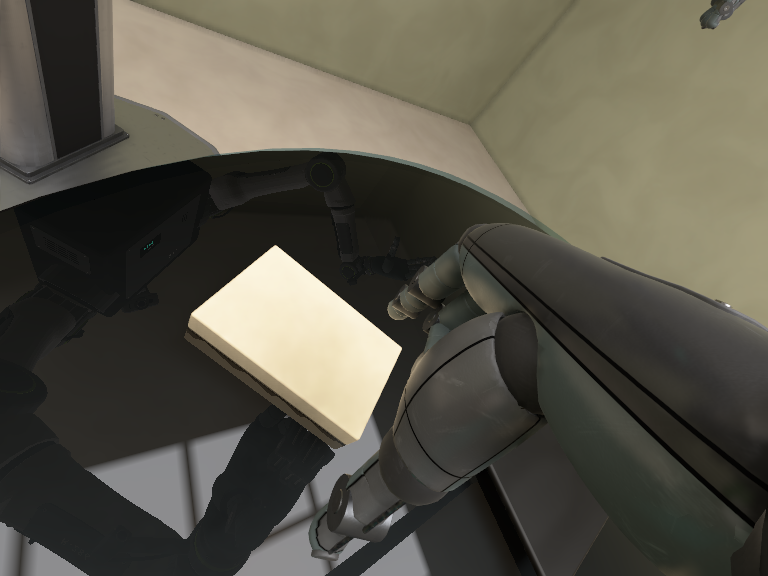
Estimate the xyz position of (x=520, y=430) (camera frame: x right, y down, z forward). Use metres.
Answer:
(0.034, 0.036, 0.085)

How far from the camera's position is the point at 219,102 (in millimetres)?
1466

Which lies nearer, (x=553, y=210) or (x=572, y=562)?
(x=572, y=562)

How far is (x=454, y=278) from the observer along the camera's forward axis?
0.16m

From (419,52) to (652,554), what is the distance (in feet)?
9.08

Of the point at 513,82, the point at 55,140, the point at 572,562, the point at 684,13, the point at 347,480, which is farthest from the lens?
the point at 513,82

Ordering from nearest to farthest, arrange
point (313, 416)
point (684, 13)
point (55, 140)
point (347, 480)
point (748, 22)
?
point (347, 480), point (313, 416), point (55, 140), point (748, 22), point (684, 13)

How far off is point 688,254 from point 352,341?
2654 millimetres

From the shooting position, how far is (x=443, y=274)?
0.536ft

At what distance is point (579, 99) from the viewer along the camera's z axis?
2.46m

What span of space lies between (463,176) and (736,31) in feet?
5.26

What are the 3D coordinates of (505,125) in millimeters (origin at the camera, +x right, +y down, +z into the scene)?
(1042, -1393, 2893)

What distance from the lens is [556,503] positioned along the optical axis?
0.31 metres

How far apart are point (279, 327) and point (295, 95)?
194.3 centimetres

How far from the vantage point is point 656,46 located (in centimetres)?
210.9

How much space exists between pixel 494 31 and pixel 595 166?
1.19 metres

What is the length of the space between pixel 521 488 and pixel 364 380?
6.97 inches

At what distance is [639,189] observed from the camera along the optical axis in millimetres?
2243

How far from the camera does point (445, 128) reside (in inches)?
109.17

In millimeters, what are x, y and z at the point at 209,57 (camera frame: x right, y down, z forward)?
(-821, -1084, 1587)

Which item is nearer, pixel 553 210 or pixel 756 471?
pixel 756 471

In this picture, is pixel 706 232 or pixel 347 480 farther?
pixel 706 232

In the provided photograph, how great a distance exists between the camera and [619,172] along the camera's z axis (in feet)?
7.60
